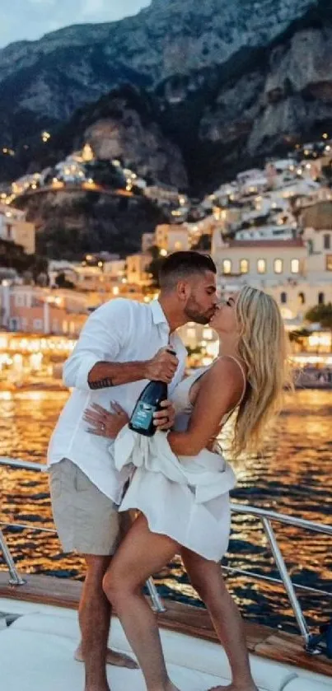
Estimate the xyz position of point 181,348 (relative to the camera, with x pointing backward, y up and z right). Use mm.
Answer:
(-2242, -9, 42)

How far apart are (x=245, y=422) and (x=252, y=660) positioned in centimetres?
73

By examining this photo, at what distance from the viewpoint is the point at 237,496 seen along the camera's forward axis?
16.0 m

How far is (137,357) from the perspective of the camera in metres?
2.10

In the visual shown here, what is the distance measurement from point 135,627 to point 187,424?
1.62ft

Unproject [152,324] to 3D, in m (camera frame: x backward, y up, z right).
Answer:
(-2.09, 0.05, -0.03)

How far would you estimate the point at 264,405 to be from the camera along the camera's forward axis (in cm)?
202

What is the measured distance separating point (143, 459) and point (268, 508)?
13.6 meters

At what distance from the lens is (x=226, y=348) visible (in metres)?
2.01

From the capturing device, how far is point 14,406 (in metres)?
36.0

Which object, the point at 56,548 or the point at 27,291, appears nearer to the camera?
the point at 56,548

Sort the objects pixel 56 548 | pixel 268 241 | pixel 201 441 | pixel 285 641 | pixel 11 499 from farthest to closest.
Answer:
pixel 268 241, pixel 11 499, pixel 56 548, pixel 285 641, pixel 201 441

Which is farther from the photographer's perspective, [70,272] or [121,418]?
[70,272]

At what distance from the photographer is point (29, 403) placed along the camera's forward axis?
1462 inches

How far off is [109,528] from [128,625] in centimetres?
23

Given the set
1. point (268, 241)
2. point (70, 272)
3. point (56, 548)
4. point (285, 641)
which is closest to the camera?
point (285, 641)

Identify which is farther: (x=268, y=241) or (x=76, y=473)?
(x=268, y=241)

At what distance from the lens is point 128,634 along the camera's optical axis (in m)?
1.97

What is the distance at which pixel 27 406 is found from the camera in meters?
35.6

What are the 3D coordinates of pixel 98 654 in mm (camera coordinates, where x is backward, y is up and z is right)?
(-2094, -777, -170)

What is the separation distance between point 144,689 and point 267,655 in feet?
1.24

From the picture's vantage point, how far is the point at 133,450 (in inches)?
77.9

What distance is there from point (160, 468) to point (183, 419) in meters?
0.15
